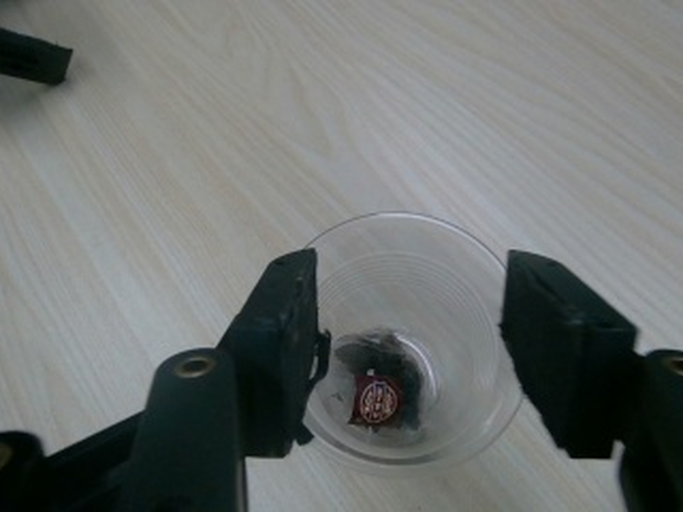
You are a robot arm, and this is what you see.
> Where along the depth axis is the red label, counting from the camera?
The red label sits about 6.8 inches away.
